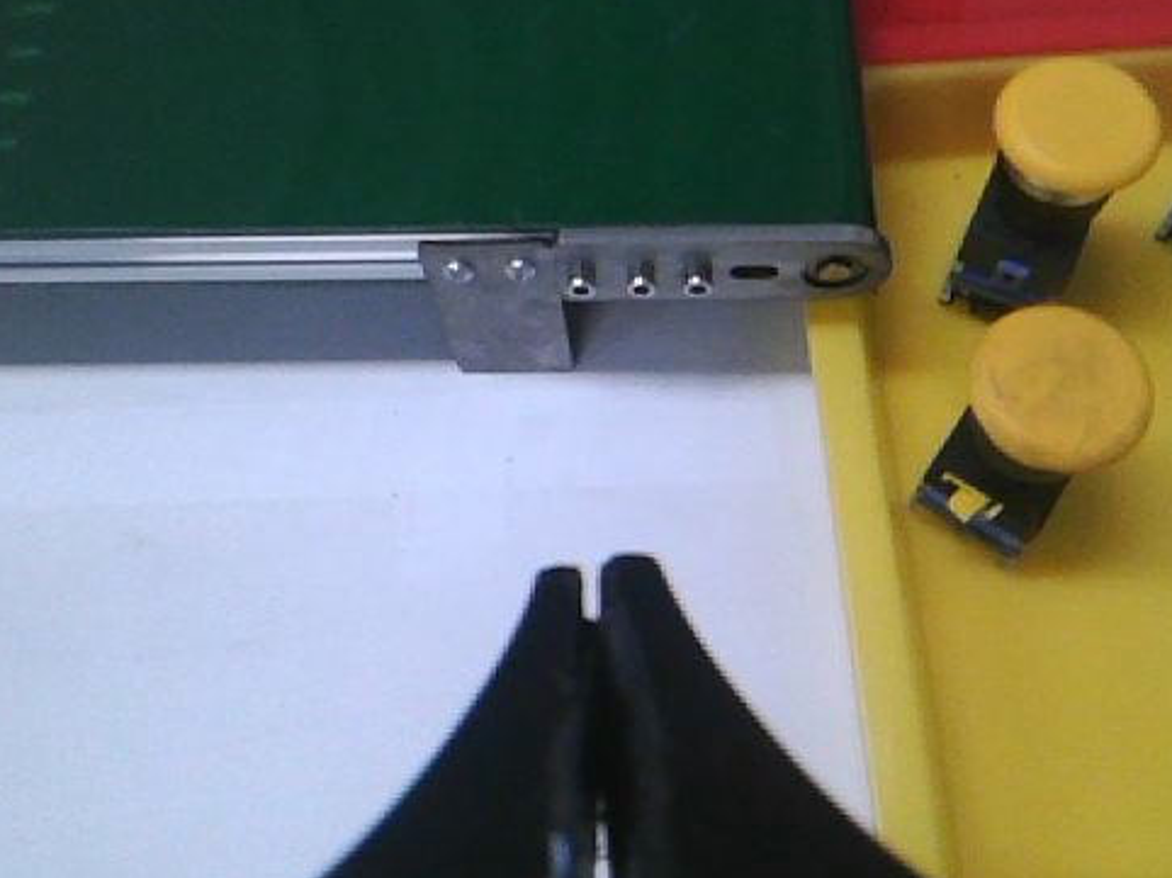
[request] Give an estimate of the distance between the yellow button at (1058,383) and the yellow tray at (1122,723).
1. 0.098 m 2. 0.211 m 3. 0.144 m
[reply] 1
